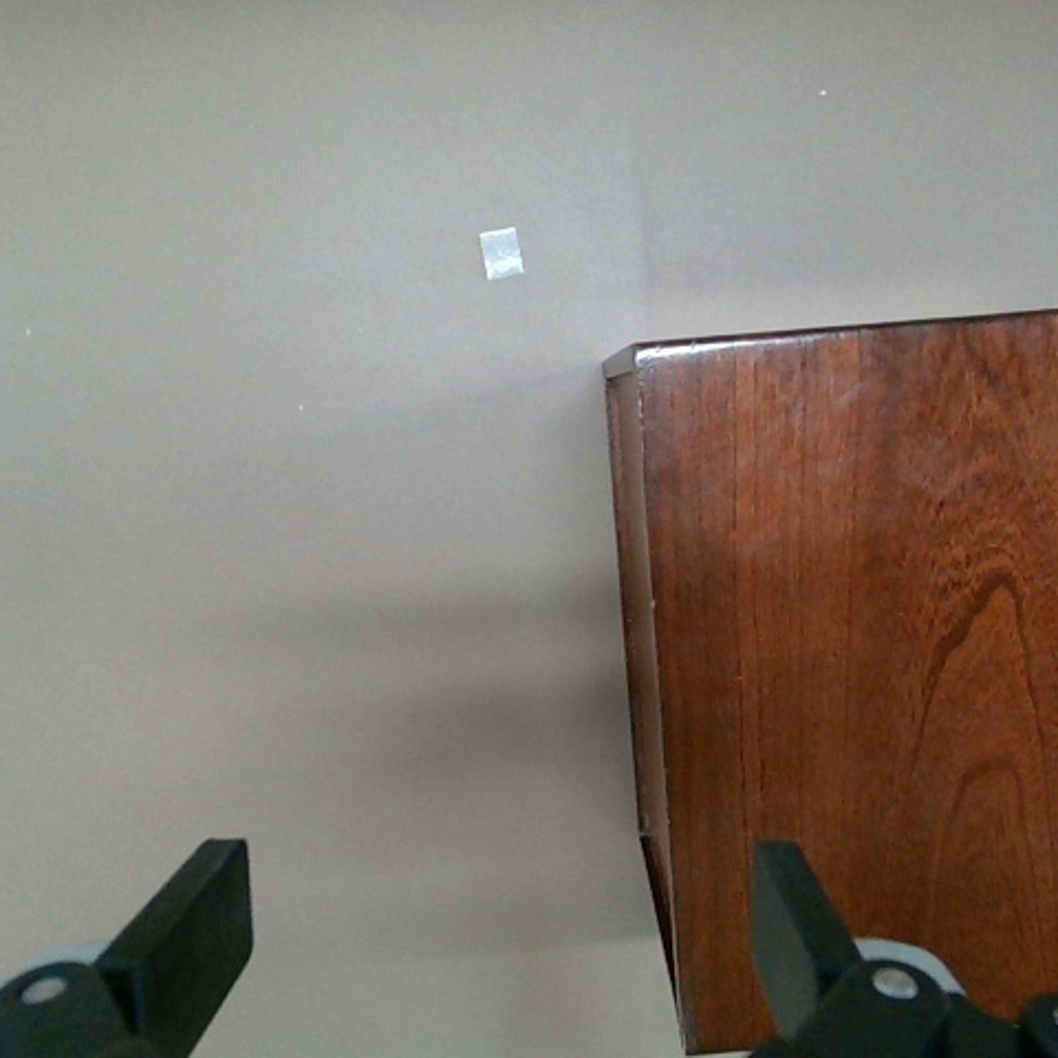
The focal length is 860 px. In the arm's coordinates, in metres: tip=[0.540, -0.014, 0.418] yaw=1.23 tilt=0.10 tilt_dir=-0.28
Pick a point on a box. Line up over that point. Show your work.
Box: at (924, 664)
Going straight down, the gripper lands at: (536, 515)
Error right in the image: about 0.178 m
Error up in the image: about -0.039 m
Image right, in the arm's axes = (cos(yaw), sin(yaw)) = (cos(1.23), sin(1.23)) = (0.334, 0.942)
Image up, in the arm's axes = (-sin(yaw), cos(yaw)) = (-0.942, 0.334)
Move = error right * image right + error up * image up = 0.178 * (0.334, 0.942) + (-0.039) * (-0.942, 0.334) = (0.096, 0.155) m
New position = tip + move = (0.540, -0.014) + (0.096, 0.155) = (0.636, 0.141) m
Length of the move = sqrt(0.096^2 + 0.155^2) = 0.182 m
Lined up to begin with (within 0.02 m)? 0.182 >= 0.02, so no
